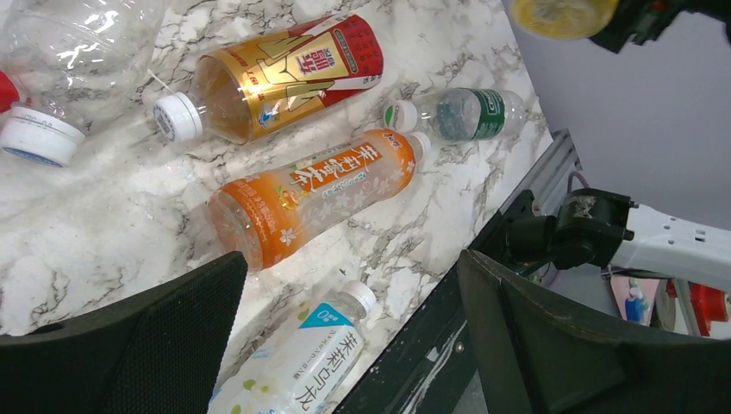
What's the z-distance of the green-label bottle at (466, 113) from the camera? In centimeters, please. Use a full sentence.
Measured from the camera, the green-label bottle at (466, 113) is 41.2 cm away.
Nearer to camera: the orange bottle at (320, 194), or the spot at (562, 308)? Use a full sentence.
Depth-wise, of the orange bottle at (320, 194) and the spot at (562, 308), the nearer is the spot at (562, 308).
Which of the white-label bottle at (294, 363) or the spot at (441, 369) is the shorter distance from the camera? Use a full sentence.
The nearer to the camera, of the white-label bottle at (294, 363) and the spot at (441, 369), is the white-label bottle at (294, 363).
how far behind the spot at (296, 99), depth-wise, is the spot at (654, 240)? In centimeters, please. Use a full sentence.
Seen from the camera, the spot at (654, 240) lies further off than the spot at (296, 99) by about 12.7 cm.
Could you tell me how far apart the red-gold bottle at (285, 72) and the green-label bottle at (466, 113) really are? In centimeters, please. Use a full sentence.
The distance separating the red-gold bottle at (285, 72) and the green-label bottle at (466, 113) is roughly 22.7 cm.
